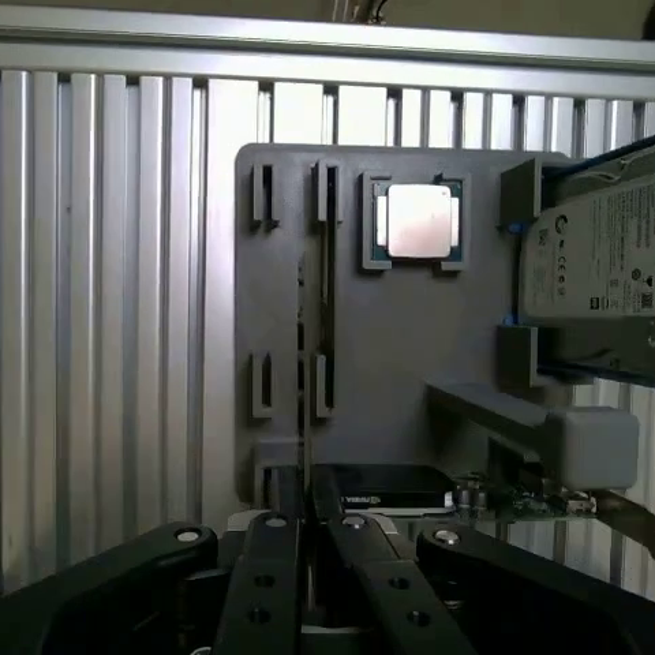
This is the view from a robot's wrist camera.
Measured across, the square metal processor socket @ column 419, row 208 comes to 4 cm.
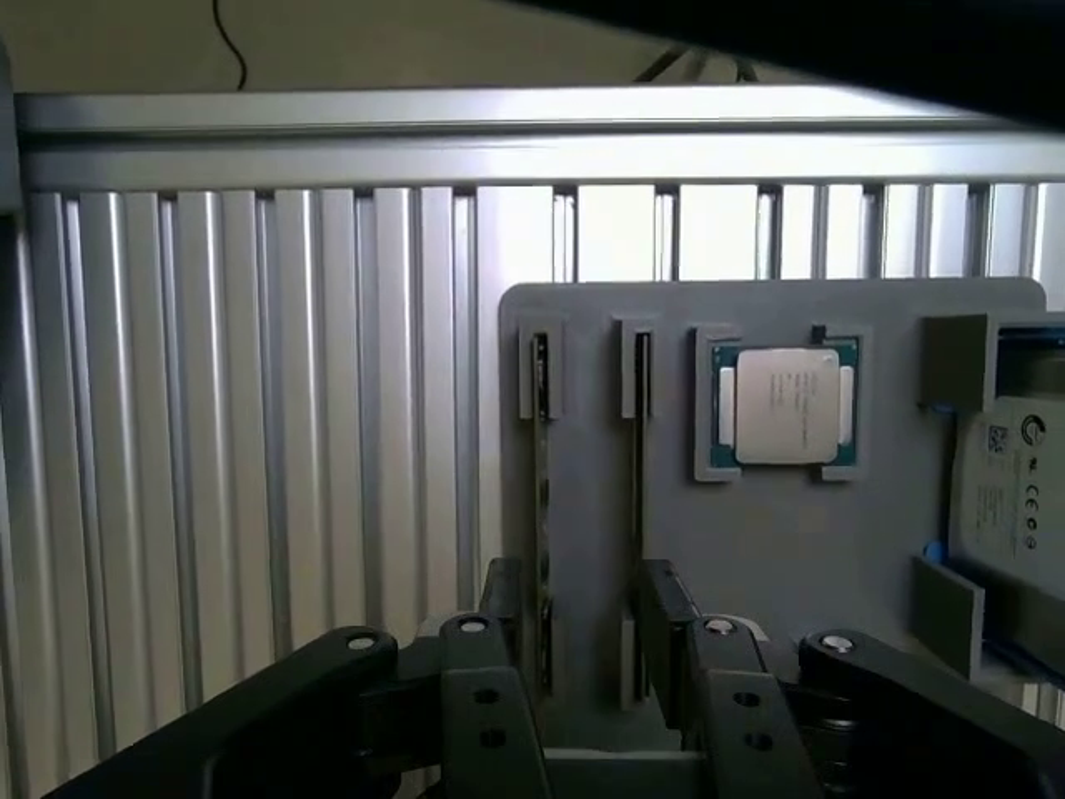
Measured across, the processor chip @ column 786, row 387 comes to 4 cm.
